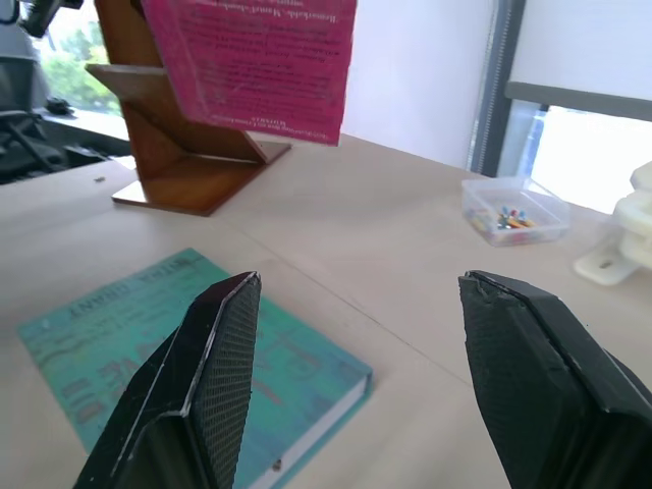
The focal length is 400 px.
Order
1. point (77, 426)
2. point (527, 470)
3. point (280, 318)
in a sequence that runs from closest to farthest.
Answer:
1. point (527, 470)
2. point (77, 426)
3. point (280, 318)

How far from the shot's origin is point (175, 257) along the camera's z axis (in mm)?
401

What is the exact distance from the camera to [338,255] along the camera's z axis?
44.4 centimetres

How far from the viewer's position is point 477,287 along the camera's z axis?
91 mm

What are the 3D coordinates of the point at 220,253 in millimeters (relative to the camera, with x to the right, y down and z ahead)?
(-113, 10, 455)

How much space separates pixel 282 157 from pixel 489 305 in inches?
25.79

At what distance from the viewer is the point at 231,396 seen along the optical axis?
2.94 inches

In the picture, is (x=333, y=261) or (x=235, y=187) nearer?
(x=333, y=261)

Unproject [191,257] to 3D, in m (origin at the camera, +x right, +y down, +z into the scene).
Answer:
(-0.129, 0.013, 0.400)

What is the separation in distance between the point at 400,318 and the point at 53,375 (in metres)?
0.27

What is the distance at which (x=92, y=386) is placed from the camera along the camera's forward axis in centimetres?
27.1

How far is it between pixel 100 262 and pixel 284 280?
0.22 metres

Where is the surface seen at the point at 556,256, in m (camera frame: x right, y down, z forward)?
(0.257, 0.013, 0.435)

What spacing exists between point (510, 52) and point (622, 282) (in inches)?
23.89

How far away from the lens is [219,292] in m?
0.08

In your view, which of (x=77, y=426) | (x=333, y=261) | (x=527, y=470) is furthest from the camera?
(x=333, y=261)

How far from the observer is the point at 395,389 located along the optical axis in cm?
29.5

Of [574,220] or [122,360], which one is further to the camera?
[574,220]

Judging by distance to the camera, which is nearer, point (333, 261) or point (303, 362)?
point (303, 362)

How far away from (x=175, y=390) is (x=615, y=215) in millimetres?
416

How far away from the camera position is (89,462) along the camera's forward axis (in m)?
0.06

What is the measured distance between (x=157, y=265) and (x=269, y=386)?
0.19m

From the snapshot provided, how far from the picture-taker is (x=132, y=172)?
0.68 metres
